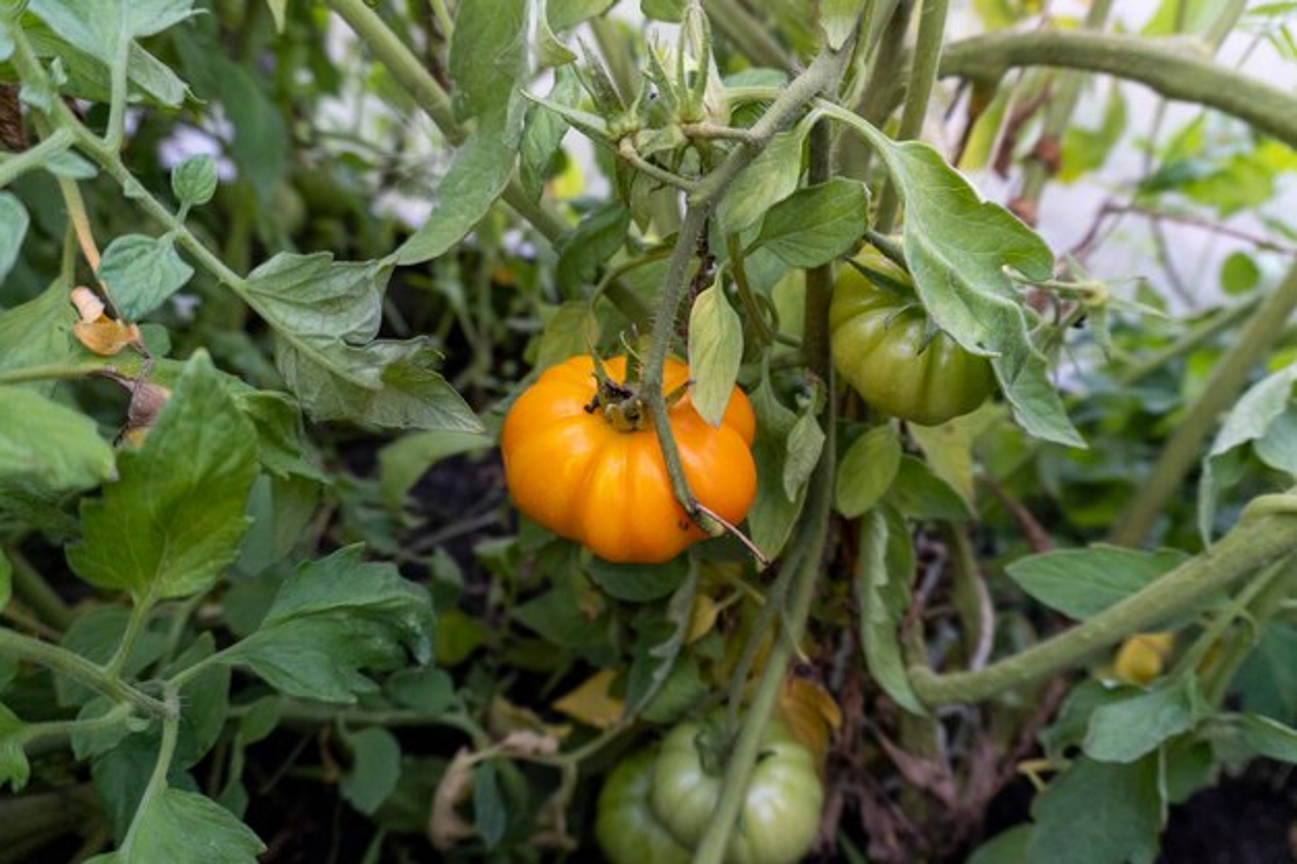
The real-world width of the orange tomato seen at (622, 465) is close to 8.6 cm.
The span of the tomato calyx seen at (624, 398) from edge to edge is 2.9 cm.
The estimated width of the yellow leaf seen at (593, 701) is 2.3 cm.
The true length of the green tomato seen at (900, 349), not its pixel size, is 6.2 cm.
